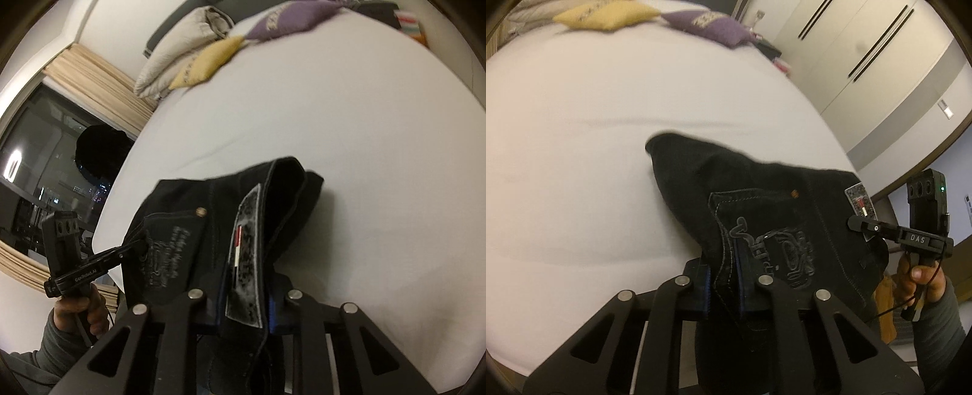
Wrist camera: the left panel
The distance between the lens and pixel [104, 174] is 164.7 centimeters.
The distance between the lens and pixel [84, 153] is 140.3 centimeters.
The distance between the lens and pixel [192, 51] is 102.4 centimeters.
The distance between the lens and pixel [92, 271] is 16.0 centimeters.
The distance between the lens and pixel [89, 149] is 142.5 centimeters.
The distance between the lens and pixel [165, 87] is 133.0 centimeters.
